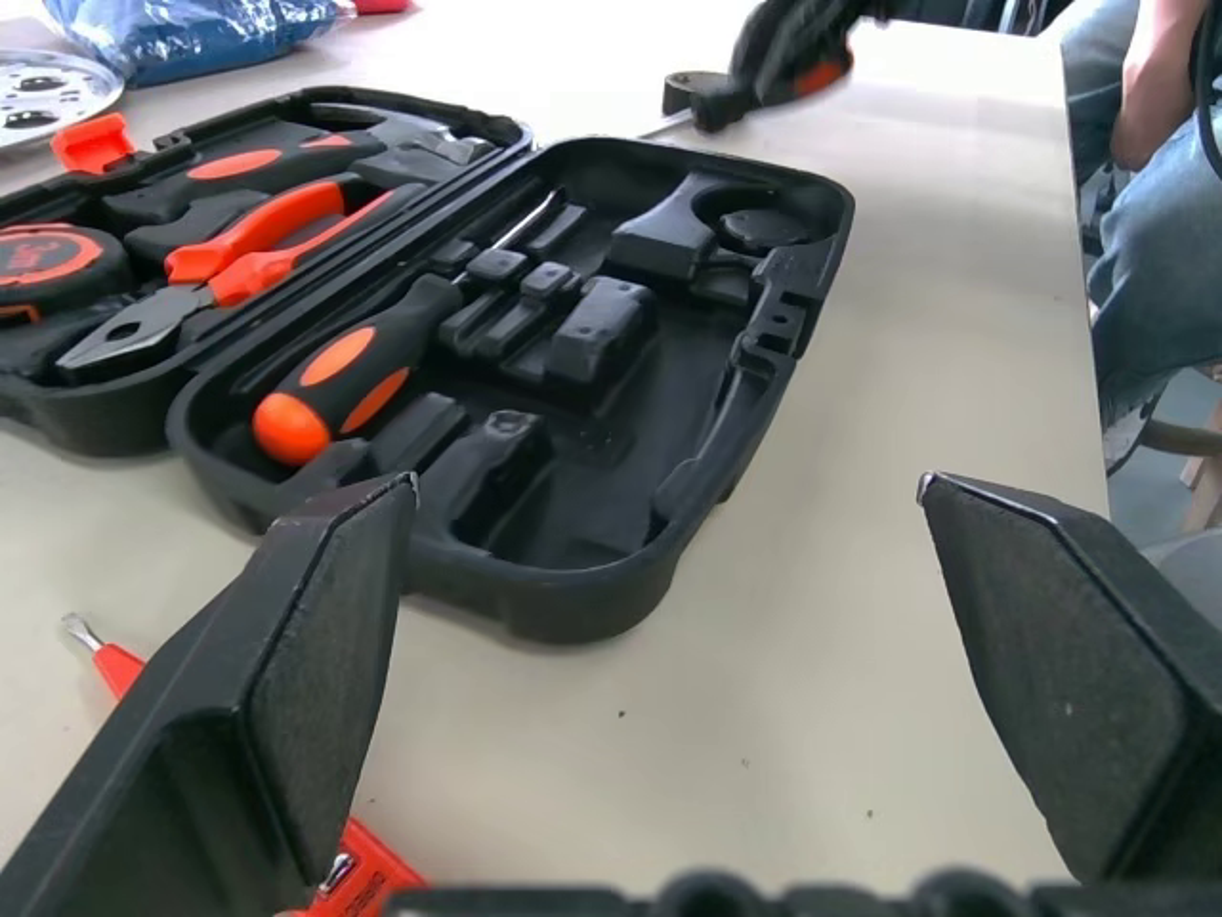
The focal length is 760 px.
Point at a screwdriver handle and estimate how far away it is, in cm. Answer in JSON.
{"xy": [354, 373], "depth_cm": 21.3}
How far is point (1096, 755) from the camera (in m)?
0.068
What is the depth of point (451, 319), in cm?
24.5
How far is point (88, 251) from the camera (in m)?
0.256
